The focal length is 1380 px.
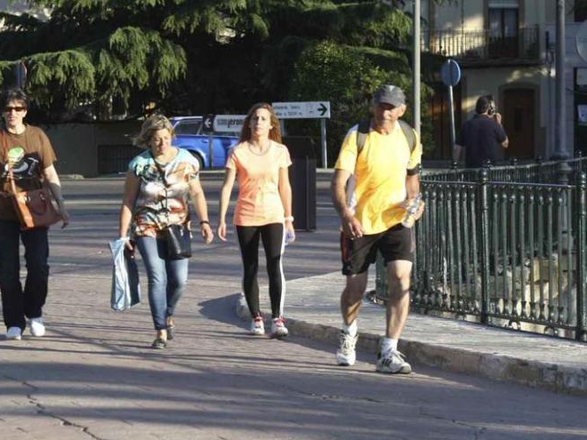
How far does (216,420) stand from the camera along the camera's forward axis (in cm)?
736

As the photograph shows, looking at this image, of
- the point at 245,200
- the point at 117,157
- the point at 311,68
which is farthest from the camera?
the point at 117,157

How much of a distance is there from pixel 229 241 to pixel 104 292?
5.23m

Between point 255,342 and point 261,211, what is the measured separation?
100cm

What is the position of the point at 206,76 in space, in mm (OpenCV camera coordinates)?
(-2620, -4353, 41666)

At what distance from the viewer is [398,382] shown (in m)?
8.75

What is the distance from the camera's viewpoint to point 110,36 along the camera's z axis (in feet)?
126

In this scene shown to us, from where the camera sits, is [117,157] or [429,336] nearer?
[429,336]

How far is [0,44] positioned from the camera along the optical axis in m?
40.8

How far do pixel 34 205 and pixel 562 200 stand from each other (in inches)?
152

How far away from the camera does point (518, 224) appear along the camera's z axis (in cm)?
1063

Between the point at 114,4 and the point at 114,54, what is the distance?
1594 mm

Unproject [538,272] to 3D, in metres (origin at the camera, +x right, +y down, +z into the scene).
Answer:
(1.88, 0.40, 10.60)

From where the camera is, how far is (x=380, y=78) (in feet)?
128

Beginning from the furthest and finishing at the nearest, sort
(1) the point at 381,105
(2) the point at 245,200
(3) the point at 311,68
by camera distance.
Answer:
1. (3) the point at 311,68
2. (2) the point at 245,200
3. (1) the point at 381,105

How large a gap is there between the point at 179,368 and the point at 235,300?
3.73m

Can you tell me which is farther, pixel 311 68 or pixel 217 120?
pixel 311 68

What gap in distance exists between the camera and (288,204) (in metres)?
10.7

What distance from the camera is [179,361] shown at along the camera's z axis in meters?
9.45

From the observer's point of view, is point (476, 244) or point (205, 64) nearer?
point (476, 244)

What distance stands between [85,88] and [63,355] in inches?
1145

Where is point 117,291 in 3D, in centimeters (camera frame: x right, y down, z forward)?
(-127, 51, 993)

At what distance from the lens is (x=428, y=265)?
11.5 meters
